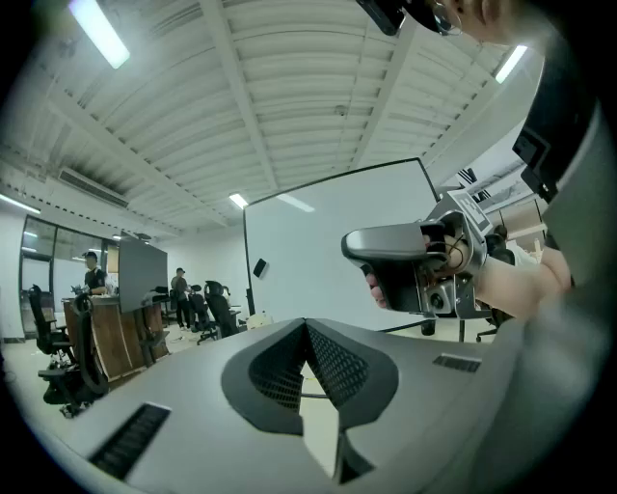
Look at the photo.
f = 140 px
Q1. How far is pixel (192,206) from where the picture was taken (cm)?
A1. I'd estimate 258 cm.

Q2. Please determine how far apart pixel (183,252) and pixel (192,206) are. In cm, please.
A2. Around 222 cm.

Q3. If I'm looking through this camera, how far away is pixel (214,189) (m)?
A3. It's 2.55 m away.

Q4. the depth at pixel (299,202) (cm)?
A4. It's about 86 cm away.

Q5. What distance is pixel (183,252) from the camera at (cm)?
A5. It's roughly 384 cm from the lens.

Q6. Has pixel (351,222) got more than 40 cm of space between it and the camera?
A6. yes

